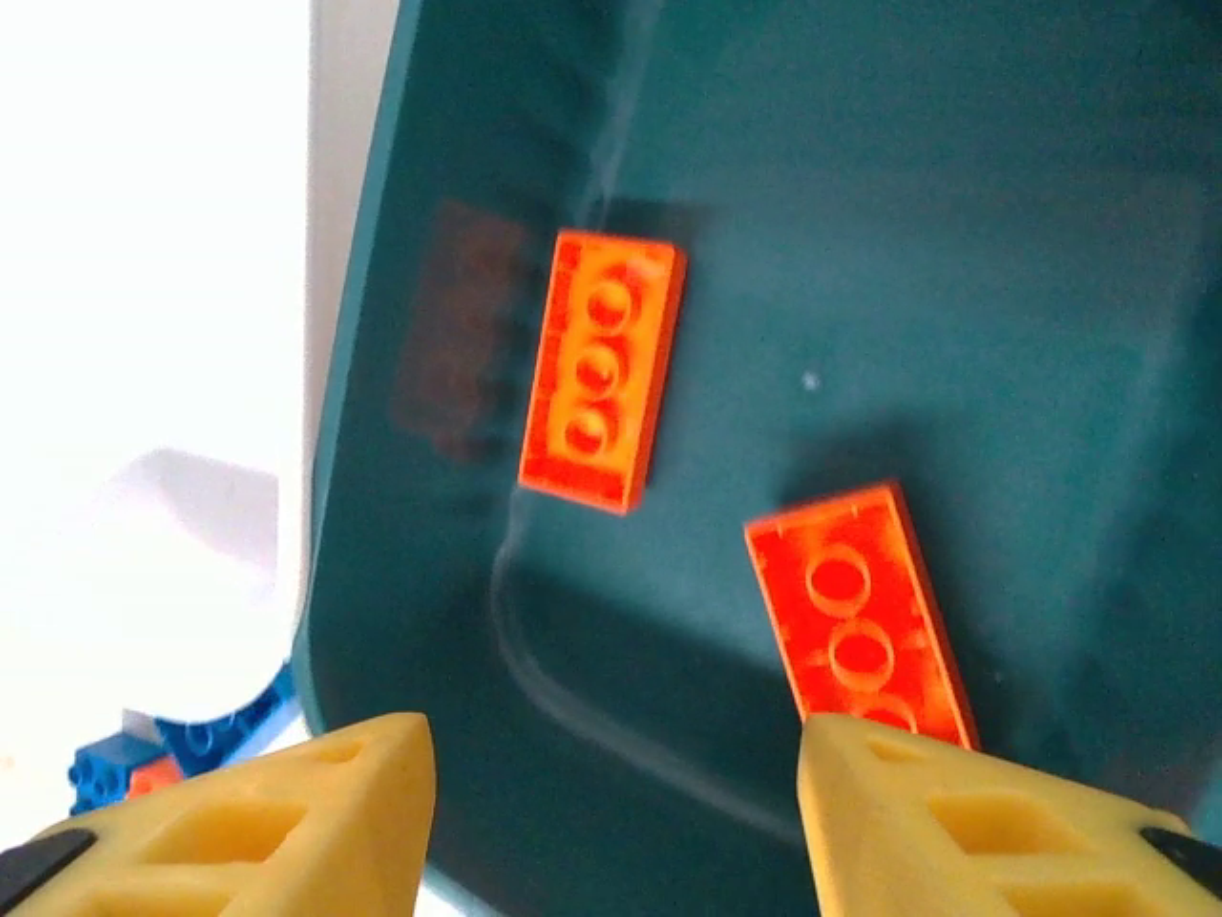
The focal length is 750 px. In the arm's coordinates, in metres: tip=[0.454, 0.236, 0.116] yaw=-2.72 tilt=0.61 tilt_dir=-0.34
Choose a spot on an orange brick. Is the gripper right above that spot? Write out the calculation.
Orange brick: at (860, 612)
Going straight down, the gripper lands at: (773, 616)
Offset right in the image ≈ 0.018 m
Offset up in the image ≈ 0.003 m
Image right, in the arm's axes = (cos(yaw), sin(yaw)) = (cos(-2.72), sin(-2.72)) = (-0.912, -0.409)
Image up, in the arm's axes = (-sin(yaw), cos(yaw)) = (0.409, -0.912)
Move = offset right * image right + offset up * image up = 0.018 * (-0.912, -0.409) + 0.003 * (0.409, -0.912) = (-0.015, -0.010) m
Target = tip + move = (0.454, 0.236) + (-0.015, -0.010) = (0.439, 0.226) m
Distance to move = sqrt((-0.015)^2 + (-0.010)^2) = 0.018 m
Lined up (within 0.02 m)? 0.018 < 0.02, so yes
